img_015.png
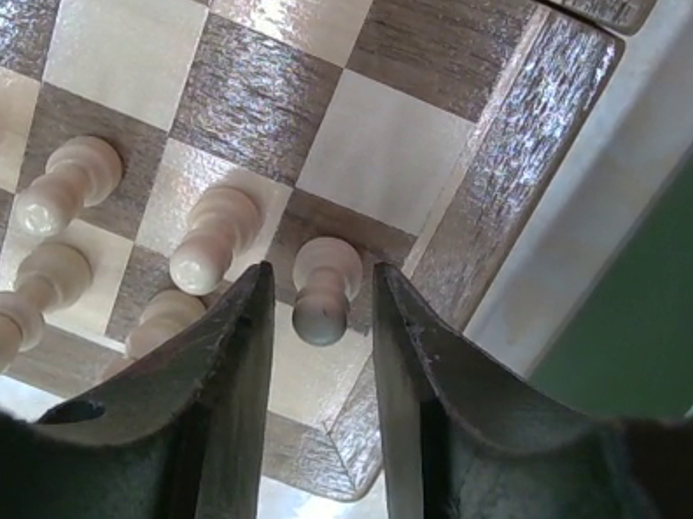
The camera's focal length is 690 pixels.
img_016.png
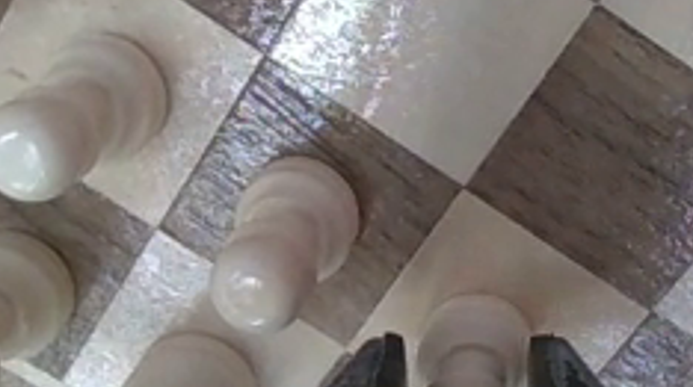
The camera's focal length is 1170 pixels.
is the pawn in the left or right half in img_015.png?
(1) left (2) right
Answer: (1) left
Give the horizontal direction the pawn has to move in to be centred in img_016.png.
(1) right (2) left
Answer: (1) right
